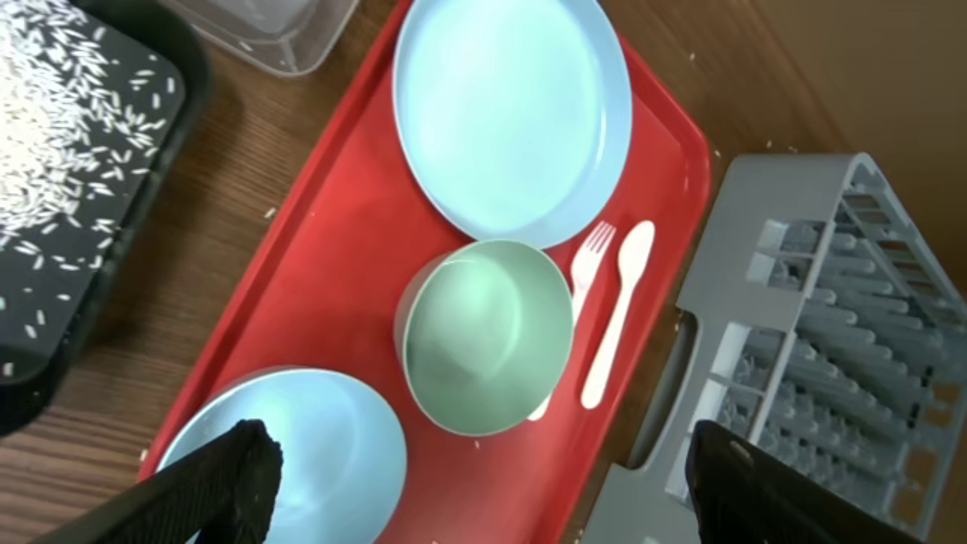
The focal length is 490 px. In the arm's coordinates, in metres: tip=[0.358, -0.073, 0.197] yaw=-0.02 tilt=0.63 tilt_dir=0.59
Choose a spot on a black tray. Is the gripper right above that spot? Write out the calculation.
Black tray: pixel (24, 395)
Going straight down, the gripper lands at: (290, 295)
Gap right in the image ≈ -0.112 m
Gap up in the image ≈ -0.035 m
Image right, in the arm's axes = (cos(yaw), sin(yaw)) = (cos(-0.02), sin(-0.02)) = (1.000, -0.020)
Image up, in the arm's axes = (-sin(yaw), cos(yaw)) = (0.020, 1.000)
Move = gap right × image right + gap up × image up = -0.112 × (1.000, -0.020) + (-0.035) × (0.020, 1.000) = (-0.113, -0.033) m
Target = tip + move = (0.358, -0.073) + (-0.113, -0.033) = (0.245, -0.106) m
Distance to move = √((-0.113)² + (-0.033)²) = 0.118 m
Lined up (within 0.02 m)? 0.118 ≥ 0.02, so no
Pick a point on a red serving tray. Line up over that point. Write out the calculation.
Red serving tray: pixel (360, 231)
Going straight down, the gripper lands at: (290, 295)
Gap right in the image ≈ 0.040 m
Gap up in the image ≈ 0.035 m
Image right, in the arm's axes = (cos(yaw), sin(yaw)) = (cos(-0.02), sin(-0.02)) = (1.000, -0.020)
Image up, in the arm's axes = (-sin(yaw), cos(yaw)) = (0.020, 1.000)
Move = gap right × image right + gap up × image up = 0.040 × (1.000, -0.020) + 0.035 × (0.020, 1.000) = (0.041, 0.034) m
Target = tip + move = (0.358, -0.073) + (0.041, 0.034) = (0.399, -0.039) m
Distance to move = √(0.041² + 0.034²) = 0.053 m
Lined up to begin with (within 0.02 m)? 0.053 ≥ 0.02, so no
